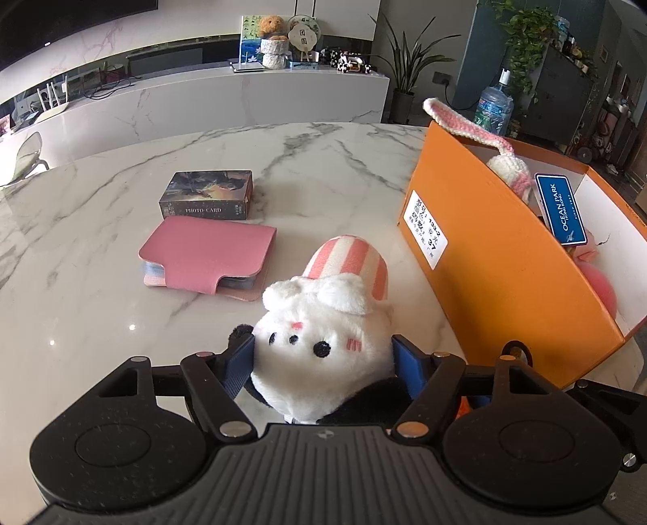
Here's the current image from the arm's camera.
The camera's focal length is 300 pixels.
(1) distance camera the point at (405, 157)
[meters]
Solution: Looks like 0.420 meters.
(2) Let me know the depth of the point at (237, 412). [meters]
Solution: The point at (237, 412) sits about 0.067 meters away.
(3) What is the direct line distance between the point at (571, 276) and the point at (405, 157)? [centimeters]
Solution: Close to 35.2 centimeters.
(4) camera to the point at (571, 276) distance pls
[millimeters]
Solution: It's roughly 113 millimeters from the lens.
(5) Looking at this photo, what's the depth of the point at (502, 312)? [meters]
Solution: Its depth is about 0.167 meters.
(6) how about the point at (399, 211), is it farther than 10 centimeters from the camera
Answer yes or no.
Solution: Yes
